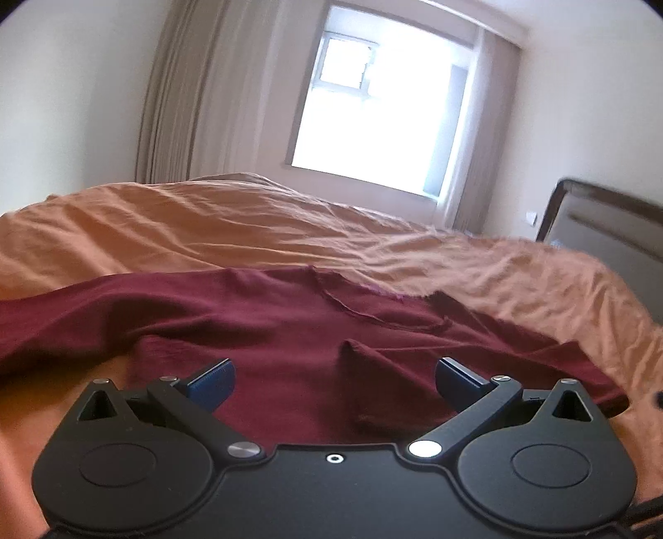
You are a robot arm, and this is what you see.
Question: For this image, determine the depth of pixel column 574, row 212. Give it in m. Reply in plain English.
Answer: The distance from the camera to pixel column 574, row 212 is 1.352 m.

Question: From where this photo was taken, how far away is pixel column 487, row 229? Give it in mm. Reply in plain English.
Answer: From the viewpoint of this photo, pixel column 487, row 229 is 2613 mm away.

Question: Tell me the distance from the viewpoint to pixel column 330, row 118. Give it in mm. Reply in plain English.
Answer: The distance between the lens and pixel column 330, row 118 is 2901 mm.

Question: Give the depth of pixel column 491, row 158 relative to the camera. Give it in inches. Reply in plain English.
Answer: In camera coordinates, pixel column 491, row 158 has a depth of 94.4 in.

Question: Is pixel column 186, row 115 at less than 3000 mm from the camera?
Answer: Yes.

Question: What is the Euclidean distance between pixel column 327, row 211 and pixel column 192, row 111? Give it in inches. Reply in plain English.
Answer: The distance of pixel column 327, row 211 from pixel column 192, row 111 is about 90.6 in.

